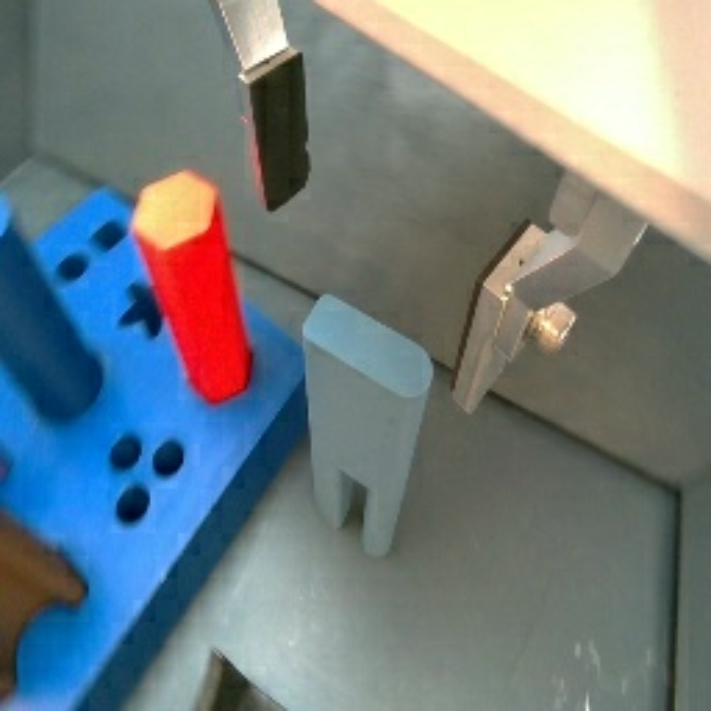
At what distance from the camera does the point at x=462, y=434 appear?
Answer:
about 323mm
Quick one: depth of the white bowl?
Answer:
no white bowl in this image
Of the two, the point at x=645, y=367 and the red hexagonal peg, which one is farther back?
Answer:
the point at x=645, y=367
